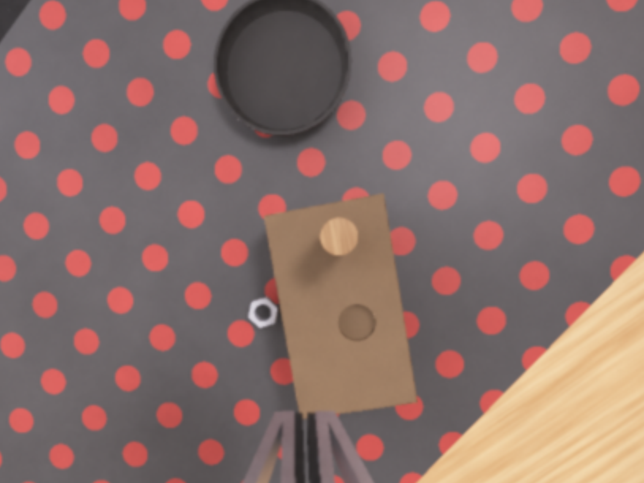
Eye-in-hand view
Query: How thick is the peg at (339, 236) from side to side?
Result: About 0.5in
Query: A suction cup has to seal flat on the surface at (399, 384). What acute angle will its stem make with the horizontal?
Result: About 90°
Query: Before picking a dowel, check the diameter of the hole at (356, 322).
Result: About 0.6in
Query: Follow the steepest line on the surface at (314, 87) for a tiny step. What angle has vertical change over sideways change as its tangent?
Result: About 0°
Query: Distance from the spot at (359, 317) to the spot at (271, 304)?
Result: About 2.0in
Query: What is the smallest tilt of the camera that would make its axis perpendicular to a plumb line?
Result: About 89°
